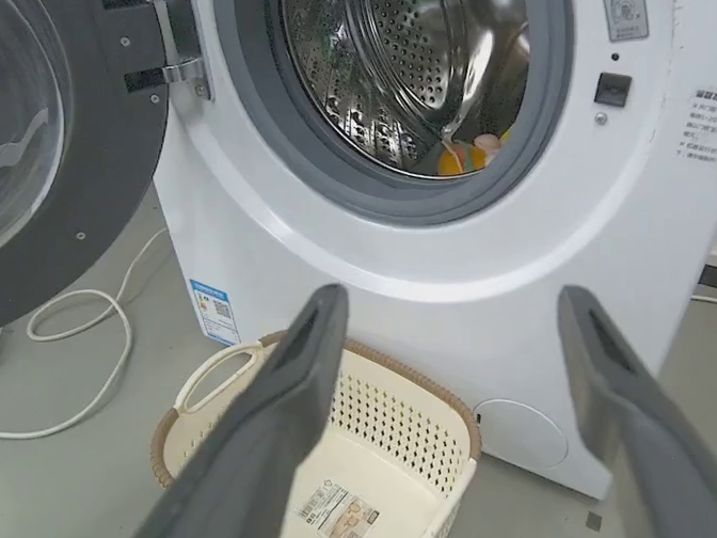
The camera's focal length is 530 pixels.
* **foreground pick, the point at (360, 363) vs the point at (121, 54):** point at (121, 54)
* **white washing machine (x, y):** (507, 275)
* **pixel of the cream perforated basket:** (444, 426)
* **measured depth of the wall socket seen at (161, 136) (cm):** not found
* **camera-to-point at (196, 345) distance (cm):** 87.2
